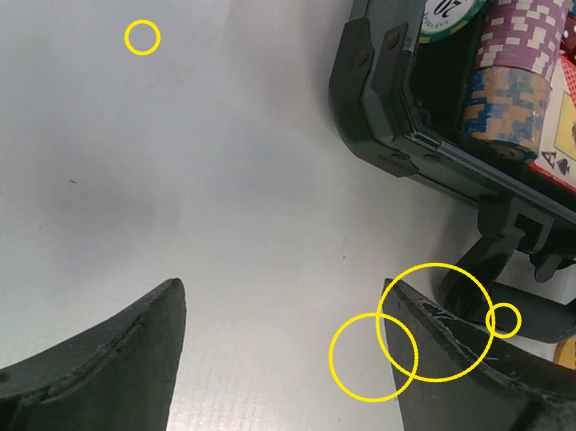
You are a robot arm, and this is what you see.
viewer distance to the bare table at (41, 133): 14.8 centimeters
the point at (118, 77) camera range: 15.9 centimeters
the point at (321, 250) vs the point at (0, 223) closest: The point at (0, 223)
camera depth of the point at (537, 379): 6.9 centimeters
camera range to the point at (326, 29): 20.2 centimeters
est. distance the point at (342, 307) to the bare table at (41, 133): 13.9 centimeters
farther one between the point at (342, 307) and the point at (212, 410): The point at (342, 307)
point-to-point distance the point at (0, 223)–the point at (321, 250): 12.1 centimeters
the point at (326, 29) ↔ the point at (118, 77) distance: 9.1 centimeters
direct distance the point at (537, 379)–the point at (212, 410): 14.1 centimeters
